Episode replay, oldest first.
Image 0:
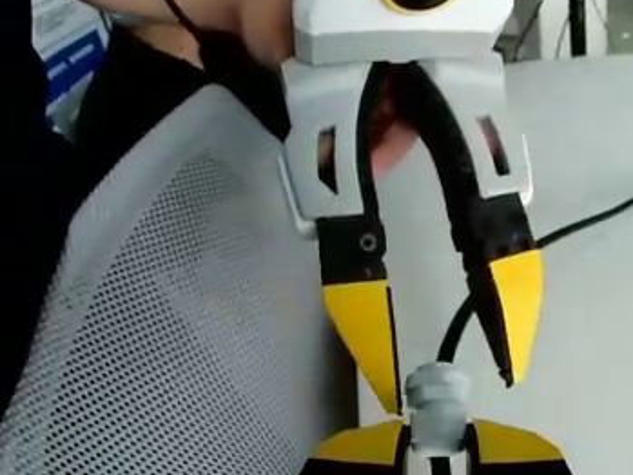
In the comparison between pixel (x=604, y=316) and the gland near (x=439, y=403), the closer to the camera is the gland near (x=439, y=403).
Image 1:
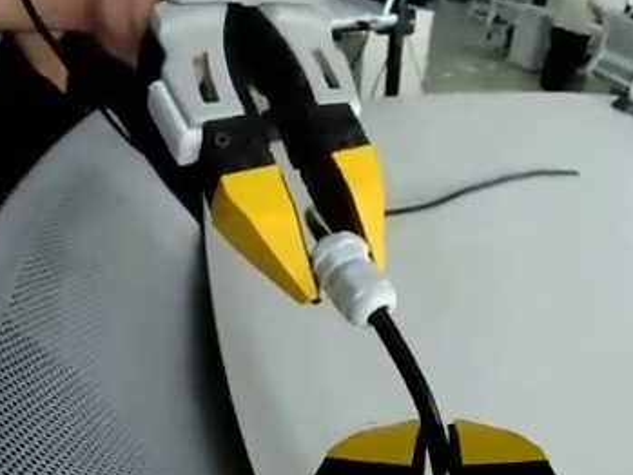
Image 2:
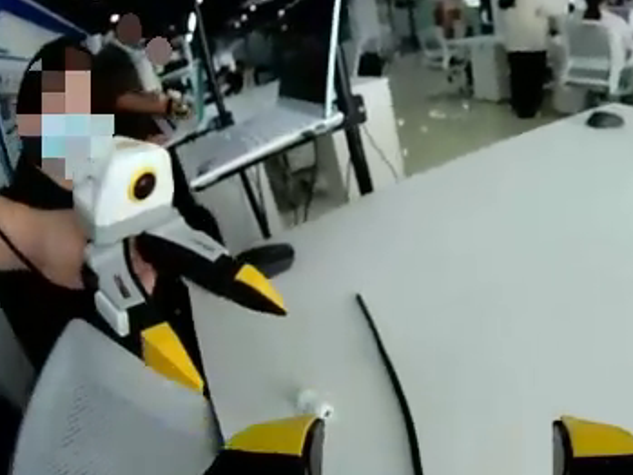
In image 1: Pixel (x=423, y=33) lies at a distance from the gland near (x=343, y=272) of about 204.6 centimetres.
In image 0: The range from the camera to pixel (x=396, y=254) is 28.0 centimetres.
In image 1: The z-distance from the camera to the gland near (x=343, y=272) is 12.0 centimetres.
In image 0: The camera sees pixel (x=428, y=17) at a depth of 10.6 centimetres.
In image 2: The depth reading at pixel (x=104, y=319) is 22.9 centimetres.
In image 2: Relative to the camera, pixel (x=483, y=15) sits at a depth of 445.3 centimetres.
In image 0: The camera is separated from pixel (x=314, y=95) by 13.5 centimetres.
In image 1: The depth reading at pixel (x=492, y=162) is 47.2 centimetres.
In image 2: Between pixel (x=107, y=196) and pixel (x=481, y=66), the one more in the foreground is pixel (x=107, y=196).
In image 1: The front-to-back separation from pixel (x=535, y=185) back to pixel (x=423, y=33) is 134.9 centimetres.
